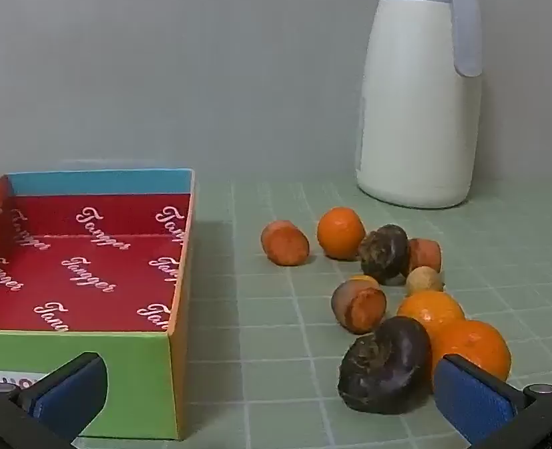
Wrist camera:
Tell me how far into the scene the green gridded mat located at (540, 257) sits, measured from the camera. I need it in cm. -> Approximately 39.1 cm
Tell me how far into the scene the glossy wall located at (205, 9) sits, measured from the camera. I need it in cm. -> Approximately 53.6 cm
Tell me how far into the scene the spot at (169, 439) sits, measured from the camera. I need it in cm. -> Approximately 20.2 cm
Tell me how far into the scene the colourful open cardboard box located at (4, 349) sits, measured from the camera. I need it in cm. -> Approximately 17.3 cm
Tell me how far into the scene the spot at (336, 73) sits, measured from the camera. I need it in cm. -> Approximately 57.2 cm
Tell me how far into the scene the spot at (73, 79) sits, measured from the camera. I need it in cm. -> Approximately 55.0 cm
